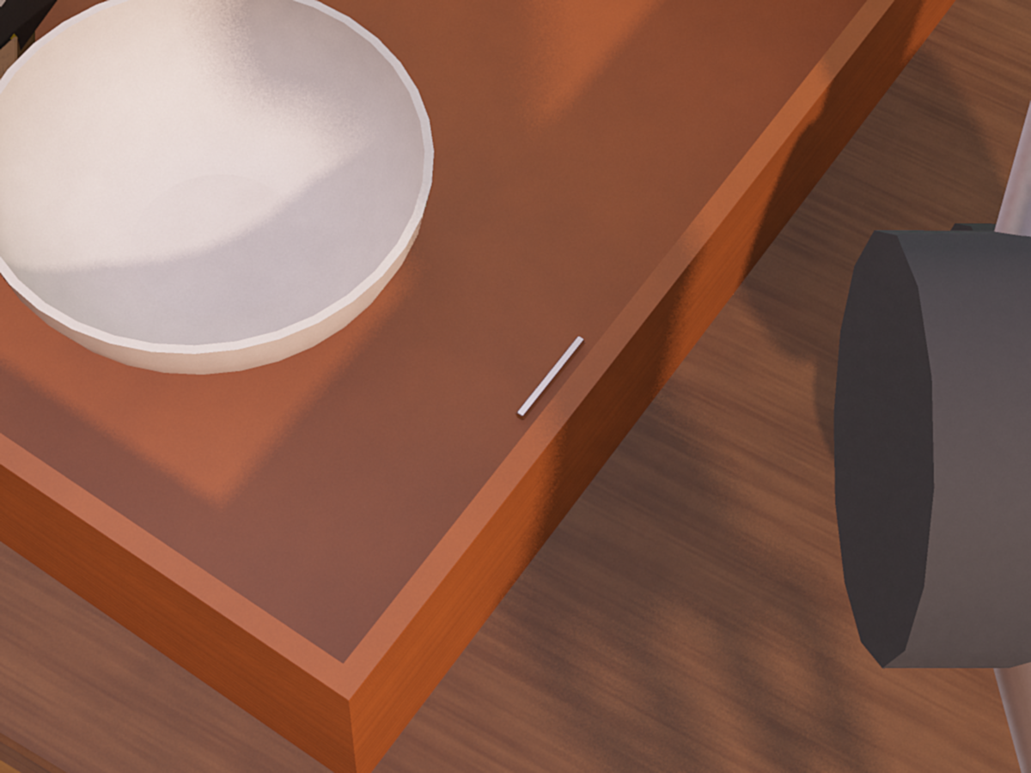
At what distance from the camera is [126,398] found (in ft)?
2.132

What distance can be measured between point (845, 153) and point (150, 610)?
1.028 feet

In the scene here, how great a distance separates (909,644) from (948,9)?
484 mm

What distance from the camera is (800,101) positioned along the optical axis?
0.633 meters

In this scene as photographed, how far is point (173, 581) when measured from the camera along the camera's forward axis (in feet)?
1.766

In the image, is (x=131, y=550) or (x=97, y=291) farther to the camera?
(x=97, y=291)

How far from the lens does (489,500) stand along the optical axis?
0.555m

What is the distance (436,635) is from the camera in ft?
1.867

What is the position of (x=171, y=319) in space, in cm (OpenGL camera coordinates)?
(-11.9, 2.3, -66.1)

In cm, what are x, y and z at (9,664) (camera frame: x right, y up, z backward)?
(-15.9, -8.7, -60.4)

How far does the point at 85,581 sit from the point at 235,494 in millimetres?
60

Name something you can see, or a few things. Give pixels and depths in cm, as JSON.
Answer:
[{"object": "bowl", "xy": [208, 179], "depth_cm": 69.3}]

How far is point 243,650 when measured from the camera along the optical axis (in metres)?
0.548

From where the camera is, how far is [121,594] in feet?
1.914

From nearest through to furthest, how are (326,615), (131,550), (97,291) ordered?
(131,550) < (326,615) < (97,291)

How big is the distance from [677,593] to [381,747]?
110 millimetres

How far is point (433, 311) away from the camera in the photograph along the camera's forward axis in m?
0.672
